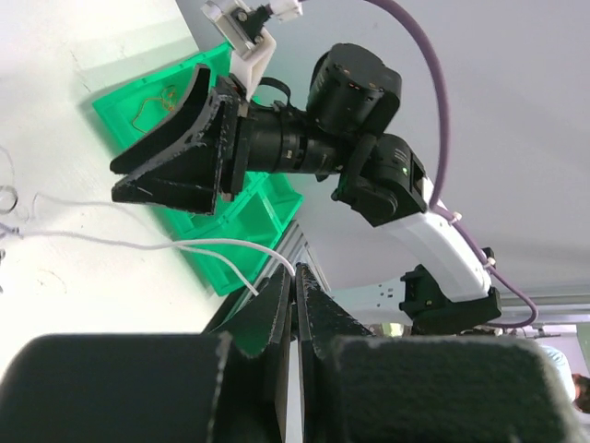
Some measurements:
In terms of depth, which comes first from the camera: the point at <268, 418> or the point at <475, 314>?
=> the point at <268, 418>
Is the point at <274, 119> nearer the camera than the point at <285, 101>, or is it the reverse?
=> the point at <274, 119>
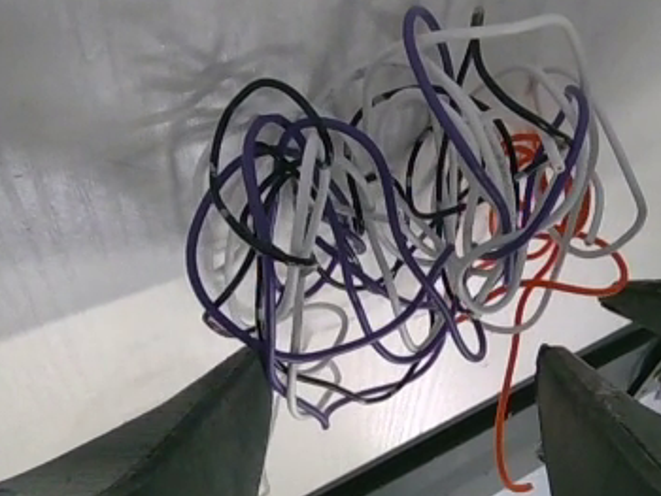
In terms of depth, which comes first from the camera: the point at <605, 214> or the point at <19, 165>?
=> the point at <19, 165>
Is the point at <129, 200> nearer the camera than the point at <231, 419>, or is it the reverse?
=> the point at <231, 419>
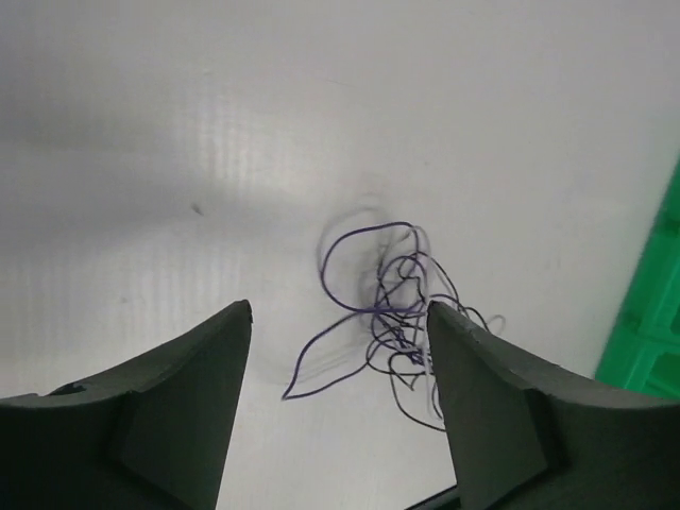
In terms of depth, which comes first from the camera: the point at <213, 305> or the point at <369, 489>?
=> the point at <213, 305>
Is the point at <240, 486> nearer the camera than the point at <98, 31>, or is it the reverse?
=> the point at <98, 31>
